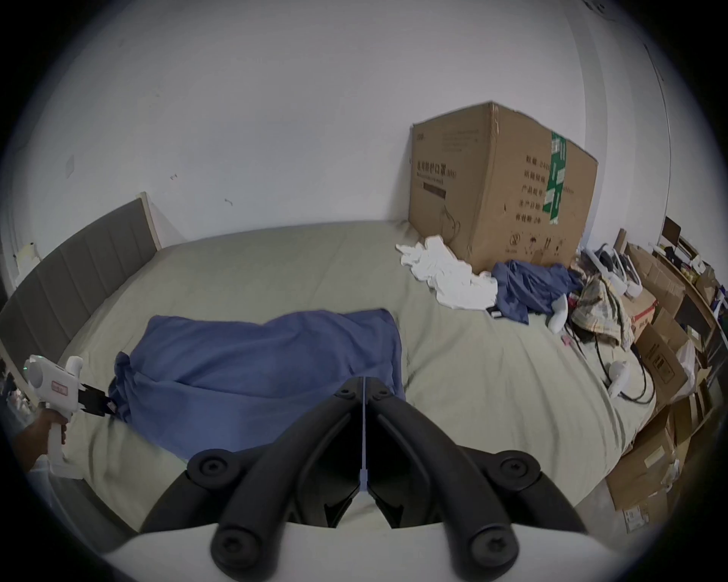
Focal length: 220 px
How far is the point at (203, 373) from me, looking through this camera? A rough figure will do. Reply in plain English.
I'd say 30 centimeters.
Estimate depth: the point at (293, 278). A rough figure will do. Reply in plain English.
58 centimeters.
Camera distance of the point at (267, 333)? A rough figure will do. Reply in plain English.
38 centimeters from the camera.
